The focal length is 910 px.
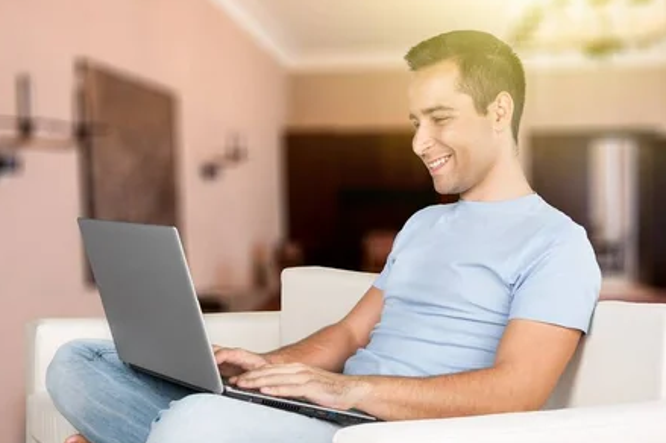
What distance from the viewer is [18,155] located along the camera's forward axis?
2.95 metres

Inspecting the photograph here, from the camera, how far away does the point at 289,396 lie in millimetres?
1461

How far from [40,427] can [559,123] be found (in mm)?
7723

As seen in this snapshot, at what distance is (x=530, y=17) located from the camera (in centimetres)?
483

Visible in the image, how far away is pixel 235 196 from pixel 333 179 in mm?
2447

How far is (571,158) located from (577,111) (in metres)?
0.48

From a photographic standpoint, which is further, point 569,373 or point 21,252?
point 21,252

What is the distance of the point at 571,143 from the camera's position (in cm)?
911

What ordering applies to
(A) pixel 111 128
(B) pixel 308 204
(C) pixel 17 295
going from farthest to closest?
(B) pixel 308 204 > (A) pixel 111 128 > (C) pixel 17 295

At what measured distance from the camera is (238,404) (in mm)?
1400

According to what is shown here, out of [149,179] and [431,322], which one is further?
[149,179]

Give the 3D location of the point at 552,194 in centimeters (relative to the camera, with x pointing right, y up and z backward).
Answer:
(223, 27, -913)

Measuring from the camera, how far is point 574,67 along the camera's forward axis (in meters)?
9.11

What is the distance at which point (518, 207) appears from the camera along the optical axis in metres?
1.74

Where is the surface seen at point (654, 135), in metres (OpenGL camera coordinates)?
(3.23, 0.86, -9.01)

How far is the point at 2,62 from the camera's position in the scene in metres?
2.86

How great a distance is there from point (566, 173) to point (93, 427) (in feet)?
26.3

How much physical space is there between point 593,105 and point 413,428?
8391 mm

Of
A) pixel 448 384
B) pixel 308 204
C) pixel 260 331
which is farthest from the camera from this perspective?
pixel 308 204

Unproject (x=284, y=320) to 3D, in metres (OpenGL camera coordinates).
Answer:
(-0.13, -0.26, -2.39)

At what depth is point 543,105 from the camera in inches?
359

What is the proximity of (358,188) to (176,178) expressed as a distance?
4.15 m

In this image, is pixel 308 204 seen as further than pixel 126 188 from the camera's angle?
Yes
